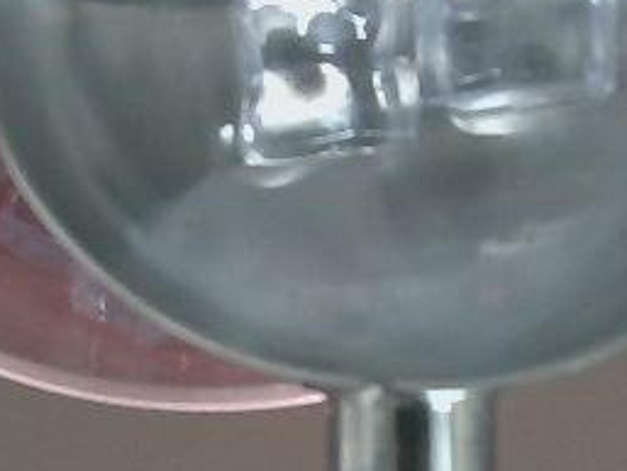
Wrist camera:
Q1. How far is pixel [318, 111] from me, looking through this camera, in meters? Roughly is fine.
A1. 0.14 meters

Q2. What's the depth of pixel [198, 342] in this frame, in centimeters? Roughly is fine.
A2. 13 centimeters

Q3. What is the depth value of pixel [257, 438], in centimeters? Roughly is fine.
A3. 27 centimeters

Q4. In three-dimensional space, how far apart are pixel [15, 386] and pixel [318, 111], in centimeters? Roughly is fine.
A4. 16 centimeters

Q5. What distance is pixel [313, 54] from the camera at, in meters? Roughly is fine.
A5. 0.15 meters

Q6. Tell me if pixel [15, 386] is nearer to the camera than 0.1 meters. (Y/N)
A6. N

